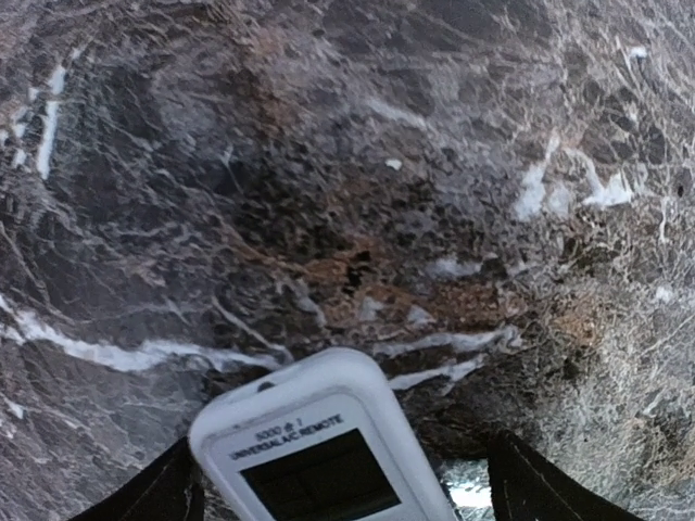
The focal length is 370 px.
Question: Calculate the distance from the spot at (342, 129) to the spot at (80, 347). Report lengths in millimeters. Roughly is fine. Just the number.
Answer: 102

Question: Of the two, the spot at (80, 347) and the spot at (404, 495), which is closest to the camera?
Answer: spot at (404, 495)

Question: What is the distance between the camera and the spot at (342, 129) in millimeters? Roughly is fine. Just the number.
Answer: 90

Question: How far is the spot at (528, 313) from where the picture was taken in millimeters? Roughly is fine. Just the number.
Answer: 92

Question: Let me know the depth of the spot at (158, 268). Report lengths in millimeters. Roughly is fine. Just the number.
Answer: 93

